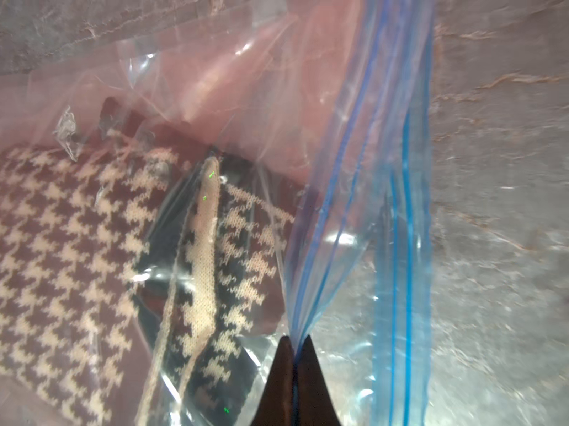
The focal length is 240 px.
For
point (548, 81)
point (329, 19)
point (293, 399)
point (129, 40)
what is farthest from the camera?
point (129, 40)

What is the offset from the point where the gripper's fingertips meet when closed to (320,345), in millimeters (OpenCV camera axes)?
(19, 32, 60)

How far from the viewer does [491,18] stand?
13.2 cm

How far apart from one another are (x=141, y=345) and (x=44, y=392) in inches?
3.78

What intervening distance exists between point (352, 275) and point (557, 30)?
0.17 meters

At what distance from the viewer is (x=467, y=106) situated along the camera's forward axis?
0.14 m

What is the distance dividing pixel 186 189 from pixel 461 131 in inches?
6.65

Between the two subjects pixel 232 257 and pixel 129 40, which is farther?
pixel 129 40

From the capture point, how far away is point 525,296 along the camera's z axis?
12.3 cm

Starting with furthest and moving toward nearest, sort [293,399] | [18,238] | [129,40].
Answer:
[129,40]
[18,238]
[293,399]

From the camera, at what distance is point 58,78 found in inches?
9.63

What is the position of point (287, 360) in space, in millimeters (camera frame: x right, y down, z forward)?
(1, 45, 79)

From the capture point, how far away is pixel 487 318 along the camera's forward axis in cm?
12.8

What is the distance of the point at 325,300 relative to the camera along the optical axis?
15.4 centimetres

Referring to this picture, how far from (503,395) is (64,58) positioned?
1.403ft

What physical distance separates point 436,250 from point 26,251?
0.970ft

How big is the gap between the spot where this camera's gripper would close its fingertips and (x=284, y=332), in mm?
53

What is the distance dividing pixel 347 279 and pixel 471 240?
0.243ft

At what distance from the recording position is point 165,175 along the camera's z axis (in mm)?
159

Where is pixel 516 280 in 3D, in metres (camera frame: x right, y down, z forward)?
(0.127, 0.035, 0.124)

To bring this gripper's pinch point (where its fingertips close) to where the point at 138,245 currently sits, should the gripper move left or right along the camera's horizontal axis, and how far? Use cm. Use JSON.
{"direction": "left", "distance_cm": 9.9}

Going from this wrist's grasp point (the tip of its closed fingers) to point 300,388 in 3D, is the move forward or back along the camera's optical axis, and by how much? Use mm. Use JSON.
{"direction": "back", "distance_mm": 27}

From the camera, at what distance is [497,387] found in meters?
0.13

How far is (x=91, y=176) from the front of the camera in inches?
7.40

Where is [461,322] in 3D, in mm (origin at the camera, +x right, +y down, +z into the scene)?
(101, 59, 132)

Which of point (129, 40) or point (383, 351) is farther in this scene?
point (129, 40)
